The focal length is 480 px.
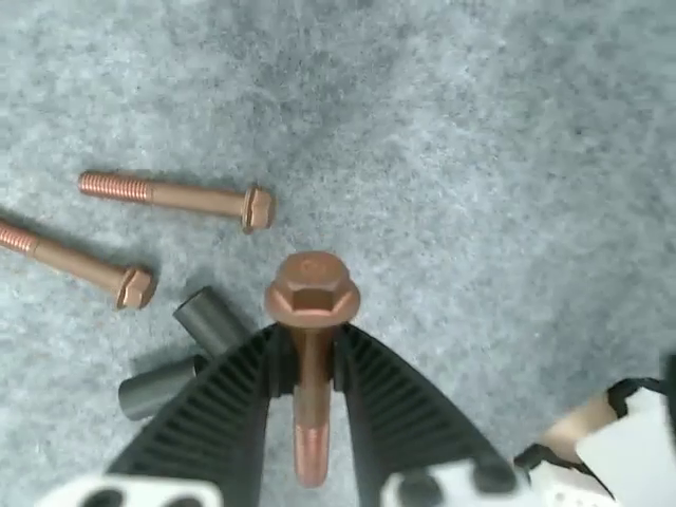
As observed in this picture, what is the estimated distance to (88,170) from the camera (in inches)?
7.48

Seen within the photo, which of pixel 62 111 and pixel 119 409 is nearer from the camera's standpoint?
pixel 62 111

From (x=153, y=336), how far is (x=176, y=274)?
0.098 ft

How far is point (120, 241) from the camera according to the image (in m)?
0.20

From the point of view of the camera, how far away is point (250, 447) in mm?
87

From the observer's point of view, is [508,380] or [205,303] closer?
[205,303]

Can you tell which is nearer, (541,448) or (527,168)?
(527,168)

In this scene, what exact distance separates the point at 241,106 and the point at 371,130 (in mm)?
52

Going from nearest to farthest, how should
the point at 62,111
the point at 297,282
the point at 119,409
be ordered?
the point at 297,282, the point at 62,111, the point at 119,409

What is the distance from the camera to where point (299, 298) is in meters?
0.10

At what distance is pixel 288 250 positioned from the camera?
0.659 feet

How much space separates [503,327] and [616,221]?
0.07 meters

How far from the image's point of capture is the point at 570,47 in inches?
7.43

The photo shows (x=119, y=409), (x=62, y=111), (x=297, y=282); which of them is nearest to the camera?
(x=297, y=282)

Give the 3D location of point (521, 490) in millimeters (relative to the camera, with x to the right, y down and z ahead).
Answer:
(27, 35, 71)

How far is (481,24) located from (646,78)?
0.238ft

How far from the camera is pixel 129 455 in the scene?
80mm

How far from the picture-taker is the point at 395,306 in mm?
209

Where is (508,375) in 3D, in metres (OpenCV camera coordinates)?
(0.079, 0.055, 0.218)

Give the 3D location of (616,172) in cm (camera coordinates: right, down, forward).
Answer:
(11.8, -3.4, 20.1)

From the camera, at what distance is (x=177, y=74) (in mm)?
184

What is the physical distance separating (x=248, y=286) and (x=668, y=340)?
19.2cm

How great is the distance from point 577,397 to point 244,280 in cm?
16.1
